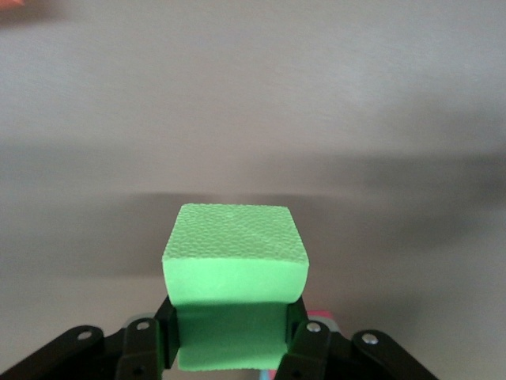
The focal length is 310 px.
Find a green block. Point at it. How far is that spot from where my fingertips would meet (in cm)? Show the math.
Where the fingertips would meet: at (236, 309), depth ≈ 16.4 cm
Green block: at (236, 264), depth ≈ 12.2 cm
Forward = object depth - fingertip depth = 12.2 - 16.4 = -4.2 cm
Right of the fingertips ≈ 0.3 cm
Down from the fingertips ≈ -3.4 cm
Straight-line distance = sqrt(forward^2 + right^2 + down^2) = sqrt((-4.2)^2 + 0.3^2 + (-3.4)^2) = 5.4 cm
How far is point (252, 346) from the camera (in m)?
0.13
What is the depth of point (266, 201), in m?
0.27
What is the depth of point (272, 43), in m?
0.24
